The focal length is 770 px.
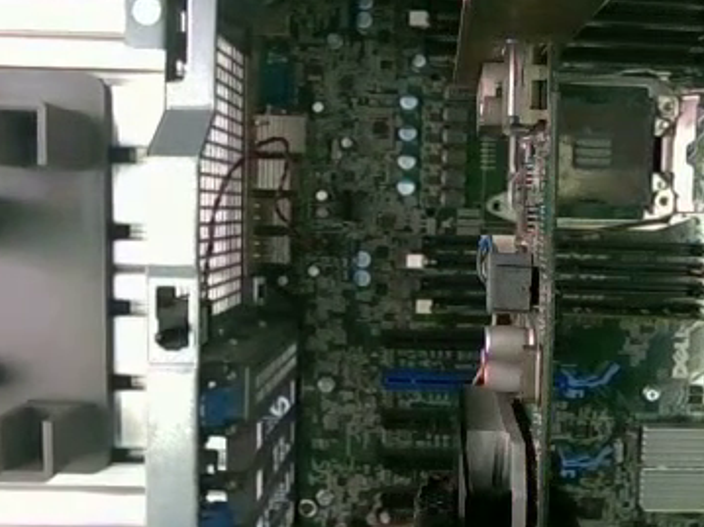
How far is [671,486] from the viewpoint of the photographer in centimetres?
37.2

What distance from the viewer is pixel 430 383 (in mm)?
385

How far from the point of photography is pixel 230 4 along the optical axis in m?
0.299

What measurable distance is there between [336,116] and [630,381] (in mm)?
198

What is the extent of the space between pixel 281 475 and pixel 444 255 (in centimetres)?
12.9

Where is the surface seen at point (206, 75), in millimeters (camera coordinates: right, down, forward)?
(-45, -60, 254)

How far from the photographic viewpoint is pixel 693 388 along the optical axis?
0.371 m

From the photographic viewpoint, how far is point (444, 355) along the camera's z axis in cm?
38.4

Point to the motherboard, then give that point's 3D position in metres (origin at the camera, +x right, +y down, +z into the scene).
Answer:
(365,288), at (0.008, 0.013, 0.388)

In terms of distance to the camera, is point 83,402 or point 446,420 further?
point 83,402

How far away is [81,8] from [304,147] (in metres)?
0.138

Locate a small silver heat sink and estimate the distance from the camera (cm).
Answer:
[681, 473], 37.1 cm

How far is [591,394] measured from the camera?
37.7 cm

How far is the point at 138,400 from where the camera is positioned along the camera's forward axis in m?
0.425

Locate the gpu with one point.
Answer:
(504, 355)

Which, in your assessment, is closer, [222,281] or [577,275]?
[222,281]

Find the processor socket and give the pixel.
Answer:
(618, 157)

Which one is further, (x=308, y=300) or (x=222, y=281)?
(x=308, y=300)

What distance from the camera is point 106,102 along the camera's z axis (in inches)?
16.26

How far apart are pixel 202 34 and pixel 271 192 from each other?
123 millimetres

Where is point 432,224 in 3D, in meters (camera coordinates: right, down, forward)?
(0.040, -0.019, 0.382)
